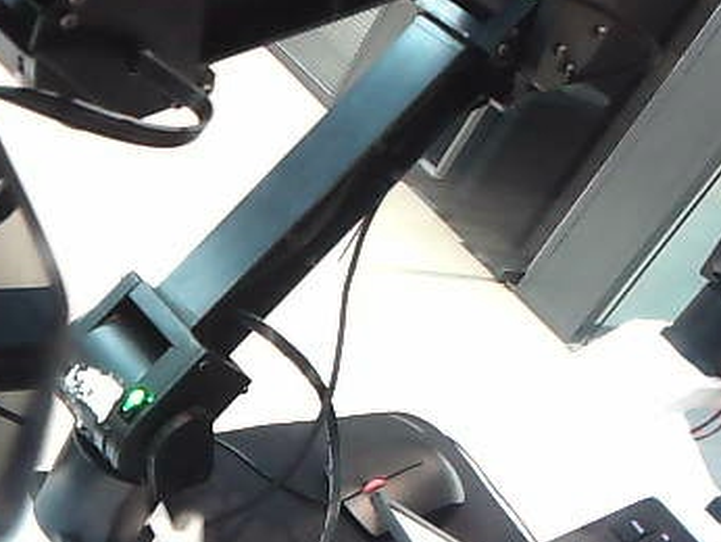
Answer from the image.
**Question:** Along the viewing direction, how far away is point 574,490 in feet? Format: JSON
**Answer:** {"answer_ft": 2.4}

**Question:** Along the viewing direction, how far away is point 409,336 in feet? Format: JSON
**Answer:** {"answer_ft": 8.8}

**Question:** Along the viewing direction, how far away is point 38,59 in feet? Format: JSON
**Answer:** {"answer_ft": 0.9}

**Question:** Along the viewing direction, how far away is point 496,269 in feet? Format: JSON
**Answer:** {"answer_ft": 11.4}

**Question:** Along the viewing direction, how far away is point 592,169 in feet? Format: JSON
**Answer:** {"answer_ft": 10.6}

